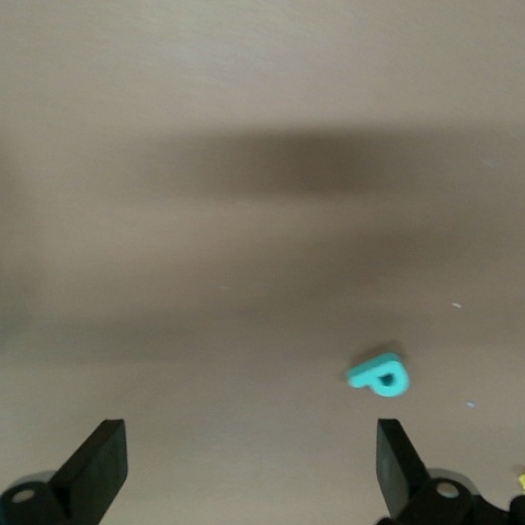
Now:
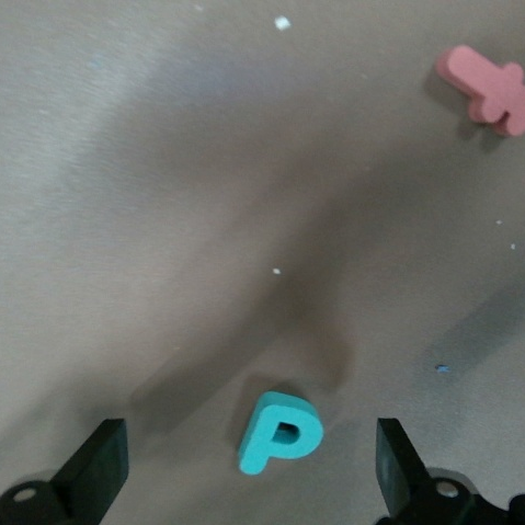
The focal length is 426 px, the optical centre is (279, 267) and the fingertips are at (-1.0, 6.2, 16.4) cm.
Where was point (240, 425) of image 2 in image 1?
[364, 357]
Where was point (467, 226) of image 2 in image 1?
out of view
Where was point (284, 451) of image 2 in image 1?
[377, 386]
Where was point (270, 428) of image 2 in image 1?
[384, 371]
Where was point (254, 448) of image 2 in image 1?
[367, 375]
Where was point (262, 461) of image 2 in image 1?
[361, 384]
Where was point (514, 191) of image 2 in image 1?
out of view
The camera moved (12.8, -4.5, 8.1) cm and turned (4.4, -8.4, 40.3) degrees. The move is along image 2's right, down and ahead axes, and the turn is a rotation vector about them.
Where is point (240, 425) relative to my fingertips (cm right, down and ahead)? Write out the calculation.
Match in image 1: (364, 357)
Lens distortion: small
Without the rotation = (364, 357) rotated by (-4.4, 8.4, -40.3) degrees = (481, 291)
Shift in x = 481 - 240 = 241 px
Pixels from centre = 481 - 279 = 202 px
Depth = (focal length × move right - pixels from centre × move ahead) / shift = (426 × 12.8 - 202 × 8.1) / 241 = (5452.8 - 1636.2) / 241 = 3816.6 / 241 = 15.8 cm
Right of the camera = (x - centre x) × depth / focal length = (240 - 279) × 15.8 / 426 = -1.4 cm
Down from the camera = (y - centre y) × depth / focal length = (425 - 267) × 15.8 / 426 = 5.9 cm
From the fingertips = (right, down, depth) - fingertips = (-1.4, 5.9, 15.8) - (-1.0, 6.2, 16.4) = (-0.4, -0.3, -0.6) cm
Would the fingertips close on that exact spot? yes
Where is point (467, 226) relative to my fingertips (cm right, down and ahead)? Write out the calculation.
Match in image 1: out of view, so can't triangulate
Depth ≈ 14.6 cm
Right of the camera = (x - centre x) × depth / focal length = (467 - 279) × 14.6 / 426 = 6.4 cm
Down from the camera = (y - centre y) × depth / focal length = (226 - 267) × 14.6 / 426 = -1.4 cm
From the fingertips = (right, down, depth) - fingertips = (6.4, -1.4, 14.6) - (-1.0, 6.2, 16.4) = (7.4, -7.6, -1.8) cm
Would the fingertips close on that exact spot? no
